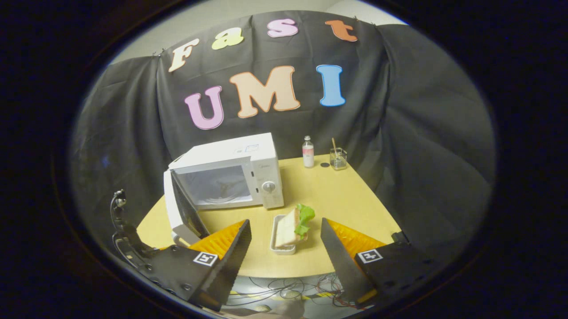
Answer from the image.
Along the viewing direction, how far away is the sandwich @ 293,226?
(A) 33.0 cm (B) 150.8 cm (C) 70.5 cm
A
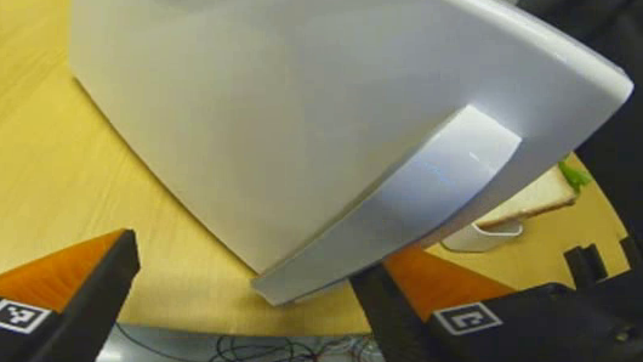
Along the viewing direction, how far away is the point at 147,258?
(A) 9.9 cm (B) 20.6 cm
B
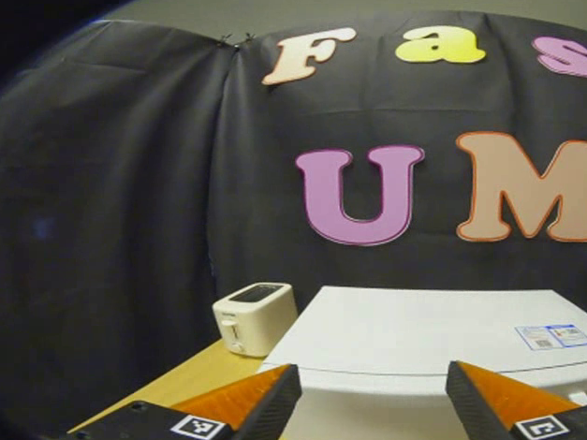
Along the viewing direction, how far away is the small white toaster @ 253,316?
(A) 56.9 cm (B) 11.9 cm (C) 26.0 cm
A
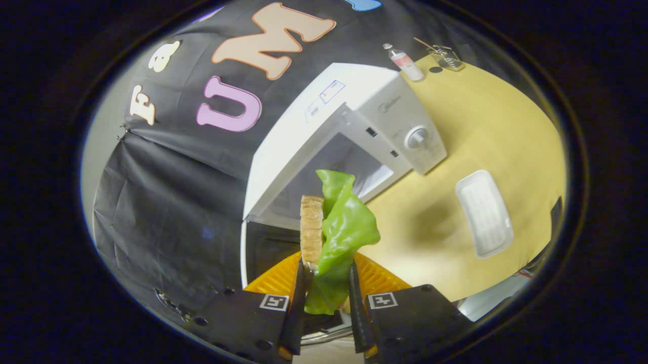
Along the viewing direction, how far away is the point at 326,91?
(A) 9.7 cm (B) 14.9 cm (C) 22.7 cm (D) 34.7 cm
C
